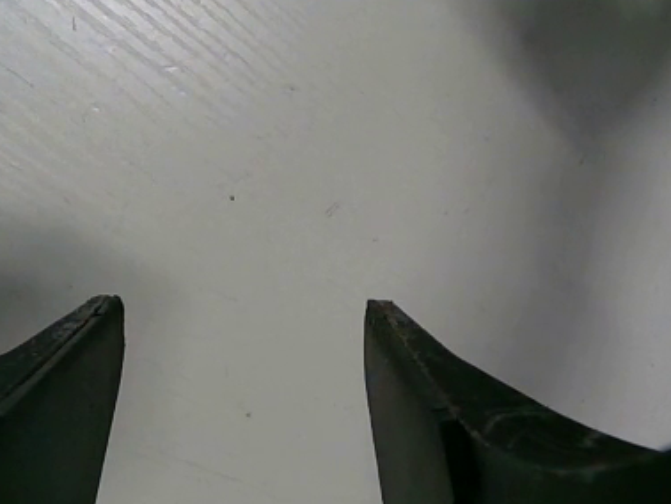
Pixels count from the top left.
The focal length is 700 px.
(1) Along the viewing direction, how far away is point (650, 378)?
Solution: It's roughly 0.435 m from the lens.
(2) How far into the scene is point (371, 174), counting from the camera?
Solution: Maybe 0.266 m.
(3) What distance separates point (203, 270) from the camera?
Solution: It's 0.237 m away.
